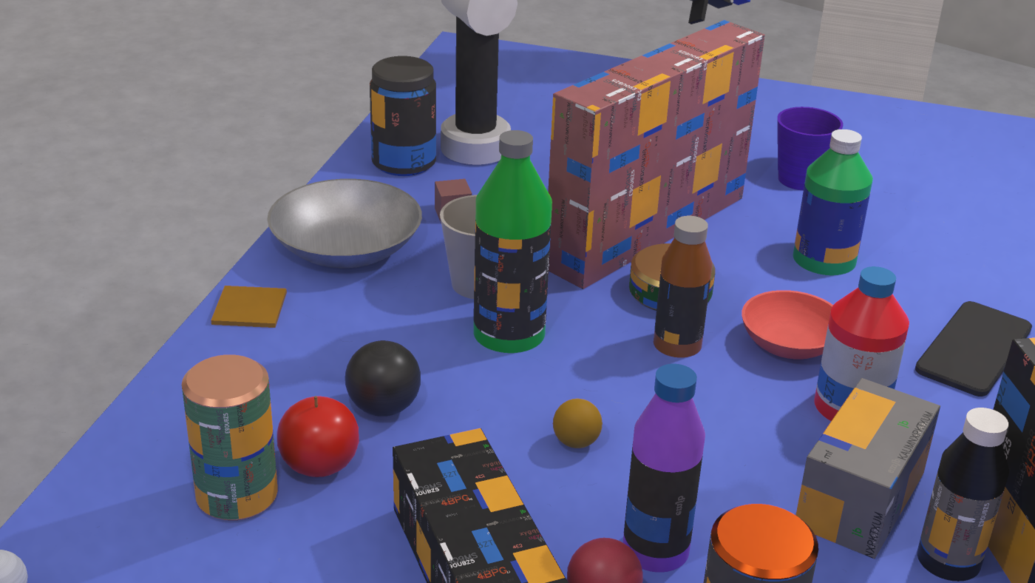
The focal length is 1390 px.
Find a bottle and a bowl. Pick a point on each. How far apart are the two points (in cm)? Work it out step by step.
Bottle: pixel (684, 290), depth ≈ 127.7 cm
Bowl: pixel (344, 221), depth ≈ 150.0 cm
Difference in the image plane ≈ 34.9 cm
Depth difference = 150.0 - 127.7 = 22.3 cm
Total distance = √(difference in the image plane² + depth difference²) = √(34.9² + 22.3²) = 41.4 cm
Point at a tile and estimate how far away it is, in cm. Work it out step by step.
Position in the image: (249, 306)
Edge pixels: (216, 305), (281, 308)
Size in the image = √((281 - 216)² + (308 - 305)²) = 65 px
Physical size ≈ 6.3 cm
Depth = focal length · physical size / size in the image = 1390 · 6.3 / 65 = 134.7 cm
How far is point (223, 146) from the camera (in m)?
3.38
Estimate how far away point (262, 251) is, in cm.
145.5
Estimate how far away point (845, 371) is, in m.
1.21
